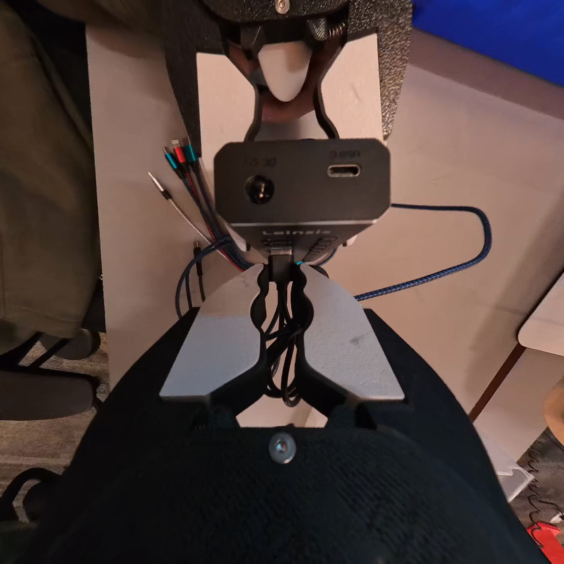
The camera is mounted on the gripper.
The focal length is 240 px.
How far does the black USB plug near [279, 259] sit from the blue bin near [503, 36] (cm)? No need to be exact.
26 cm.
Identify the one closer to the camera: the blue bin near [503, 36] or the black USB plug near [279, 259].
The black USB plug.
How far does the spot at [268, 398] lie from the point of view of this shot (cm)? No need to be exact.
37 cm.
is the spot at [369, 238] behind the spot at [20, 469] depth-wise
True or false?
False.
